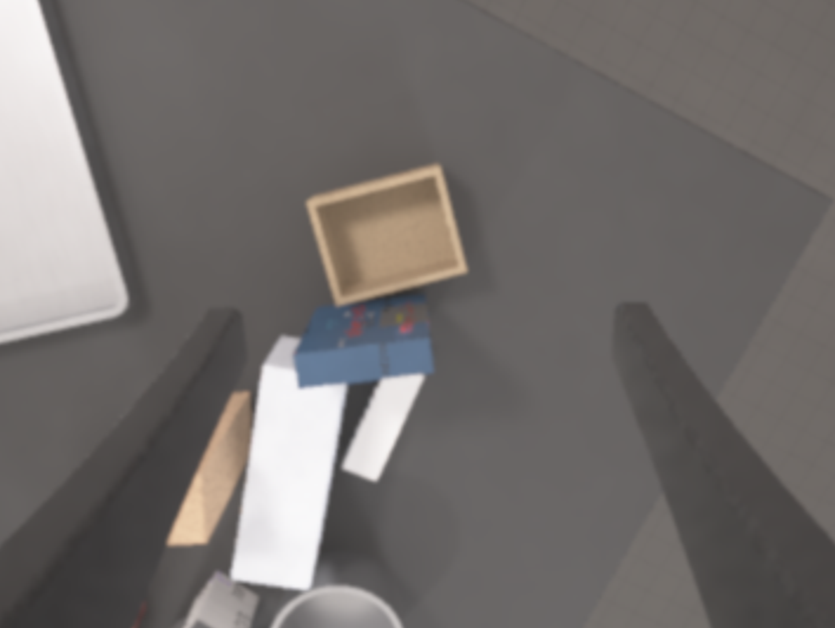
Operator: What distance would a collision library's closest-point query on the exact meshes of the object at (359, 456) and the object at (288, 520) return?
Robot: 0.007 m
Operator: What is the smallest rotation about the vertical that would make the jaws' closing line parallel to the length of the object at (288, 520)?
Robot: 79 deg
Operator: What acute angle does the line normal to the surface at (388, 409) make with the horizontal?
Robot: 89 deg
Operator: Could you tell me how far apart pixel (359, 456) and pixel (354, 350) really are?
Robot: 0.126 m
